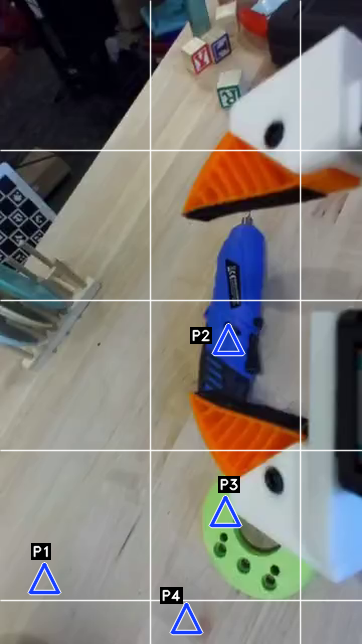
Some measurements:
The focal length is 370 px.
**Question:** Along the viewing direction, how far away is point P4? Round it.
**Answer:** about 11 inches

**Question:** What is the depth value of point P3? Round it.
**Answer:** about 11 inches

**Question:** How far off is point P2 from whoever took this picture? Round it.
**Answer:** about 12 inches

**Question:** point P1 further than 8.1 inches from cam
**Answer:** yes

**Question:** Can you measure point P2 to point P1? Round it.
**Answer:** about 11 inches

